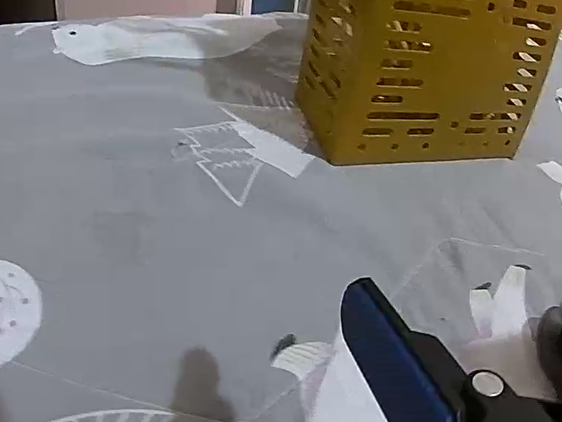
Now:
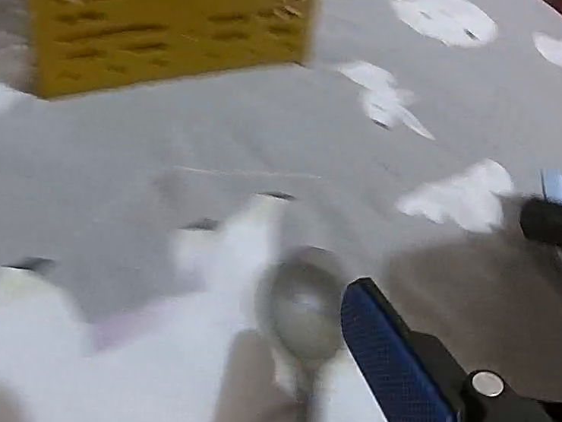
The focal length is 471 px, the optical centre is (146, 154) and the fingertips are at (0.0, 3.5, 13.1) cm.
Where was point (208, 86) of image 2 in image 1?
[456, 169]
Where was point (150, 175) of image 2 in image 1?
[440, 243]
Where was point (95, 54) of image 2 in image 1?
[386, 132]
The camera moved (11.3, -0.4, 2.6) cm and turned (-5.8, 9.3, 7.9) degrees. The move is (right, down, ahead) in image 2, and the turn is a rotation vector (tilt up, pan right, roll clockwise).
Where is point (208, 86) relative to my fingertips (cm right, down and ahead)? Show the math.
Match in image 1: (456, 169)
Lens distortion: too large to triangulate
Depth ≈ 23.9 cm
Right of the camera = (x − centre x) × depth ÷ focal length = (208 − 146) × 23.9 ÷ 471 = 3.1 cm
Down from the camera = (y − centre y) × depth ÷ focal length = (86 − 154) × 23.9 ÷ 471 = -3.5 cm
From the fingertips = (right, down, depth) − fingertips = (3.1, -3.5, 23.9) − (0.0, 3.5, 13.1) = (3.1, -7.0, 10.8) cm
Would the fingertips close on that exact spot? no
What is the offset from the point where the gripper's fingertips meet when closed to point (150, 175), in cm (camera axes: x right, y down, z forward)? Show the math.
Match in image 1: (440, 243)
Lens distortion: too large to triangulate
Depth ≈ 19.5 cm
Right of the camera = (x − centre x) × depth ÷ focal length = (150 − 146) × 19.5 ÷ 471 = 0.2 cm
Down from the camera = (y − centre y) × depth ÷ focal length = (175 − 154) × 19.5 ÷ 471 = 0.9 cm
From the fingertips = (right, down, depth) − fingertips = (0.2, 0.9, 19.5) − (0.0, 3.5, 13.1) = (0.2, -2.6, 6.4) cm
Would the fingertips close on that exact spot? no
